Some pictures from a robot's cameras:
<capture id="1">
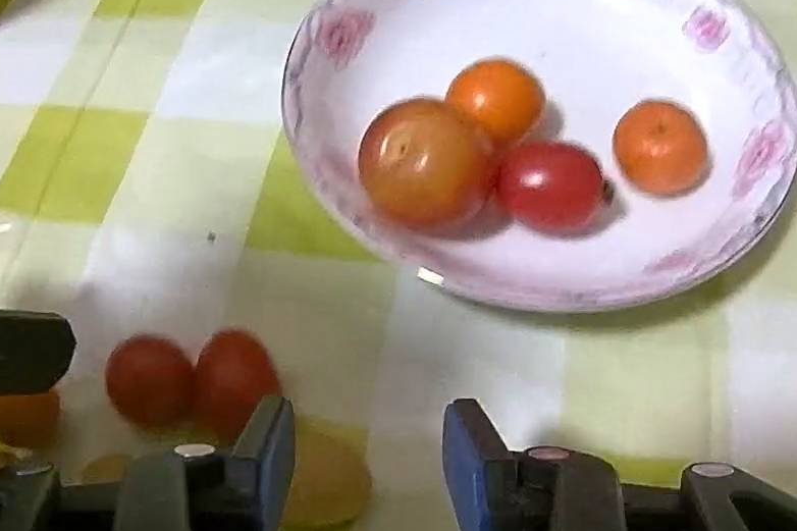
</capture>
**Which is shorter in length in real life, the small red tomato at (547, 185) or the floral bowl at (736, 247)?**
small red tomato

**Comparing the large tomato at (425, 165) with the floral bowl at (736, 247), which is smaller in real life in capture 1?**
large tomato

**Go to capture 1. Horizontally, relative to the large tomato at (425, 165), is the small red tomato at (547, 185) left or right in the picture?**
right

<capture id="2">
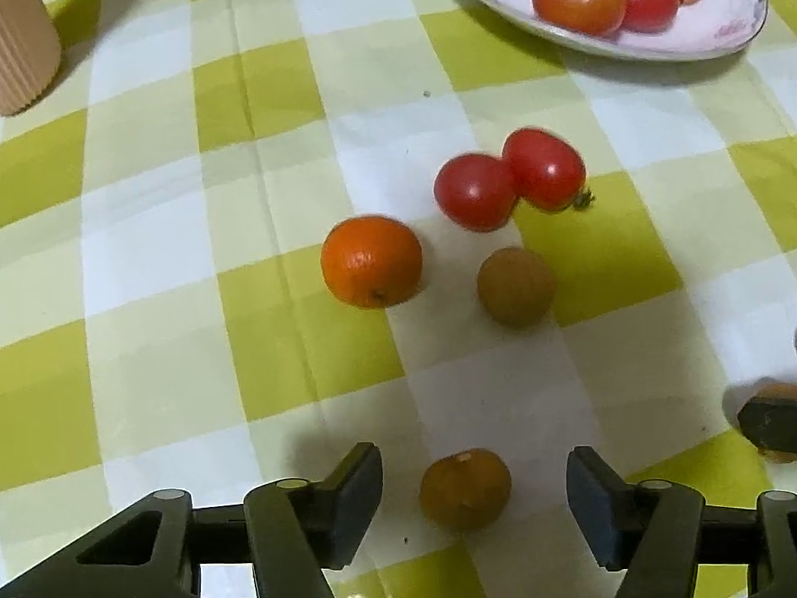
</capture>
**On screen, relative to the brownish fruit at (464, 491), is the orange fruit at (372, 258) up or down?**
up

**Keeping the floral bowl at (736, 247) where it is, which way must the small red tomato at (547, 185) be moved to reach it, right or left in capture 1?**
right

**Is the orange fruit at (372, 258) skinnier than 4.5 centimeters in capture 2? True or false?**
True

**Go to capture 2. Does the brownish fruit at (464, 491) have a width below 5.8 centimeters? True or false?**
True

